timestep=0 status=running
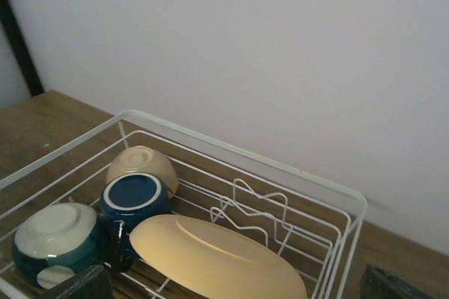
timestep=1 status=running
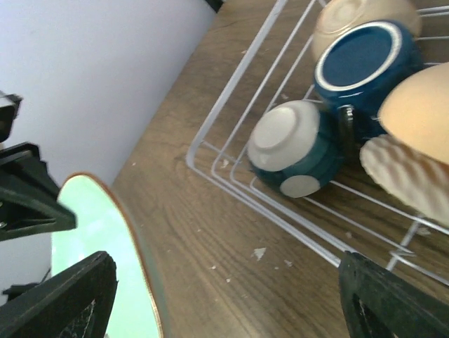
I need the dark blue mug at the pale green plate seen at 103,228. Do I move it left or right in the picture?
left
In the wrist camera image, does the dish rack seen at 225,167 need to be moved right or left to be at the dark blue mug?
right
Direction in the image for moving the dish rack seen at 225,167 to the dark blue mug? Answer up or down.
up
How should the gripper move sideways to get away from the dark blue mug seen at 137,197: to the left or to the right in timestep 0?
right
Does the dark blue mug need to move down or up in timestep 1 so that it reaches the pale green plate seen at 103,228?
down
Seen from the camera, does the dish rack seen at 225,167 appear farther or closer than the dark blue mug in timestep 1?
farther
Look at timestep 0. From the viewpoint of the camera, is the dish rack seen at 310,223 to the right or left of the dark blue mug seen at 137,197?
right
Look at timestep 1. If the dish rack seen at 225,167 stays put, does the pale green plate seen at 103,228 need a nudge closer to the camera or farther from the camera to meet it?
farther
